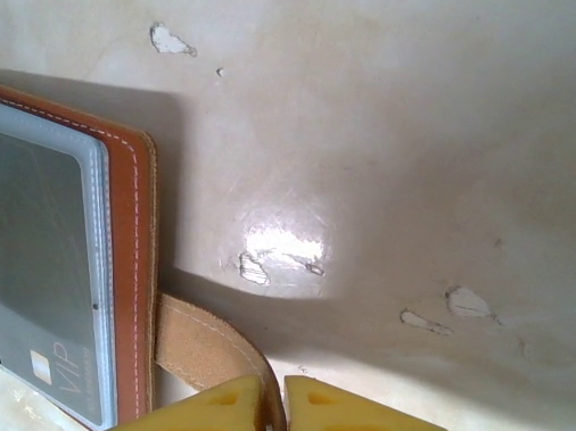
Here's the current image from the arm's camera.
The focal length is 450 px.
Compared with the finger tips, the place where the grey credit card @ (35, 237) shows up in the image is higher.
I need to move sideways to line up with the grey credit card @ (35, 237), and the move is 6.6 cm left.
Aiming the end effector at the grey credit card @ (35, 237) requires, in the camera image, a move up.
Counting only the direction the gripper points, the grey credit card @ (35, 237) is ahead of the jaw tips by 4.1 cm.
